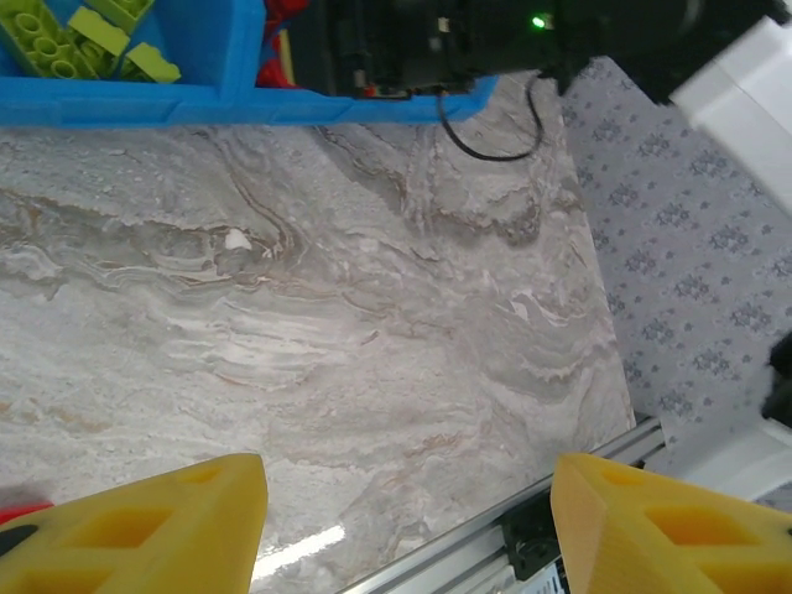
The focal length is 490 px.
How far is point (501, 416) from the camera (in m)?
0.549
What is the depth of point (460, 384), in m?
0.519
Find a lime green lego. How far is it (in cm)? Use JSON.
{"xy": [100, 42], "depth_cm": 32.3}
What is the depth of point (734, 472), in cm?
36.8
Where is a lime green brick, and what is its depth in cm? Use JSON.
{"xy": [144, 64], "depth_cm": 33.9}
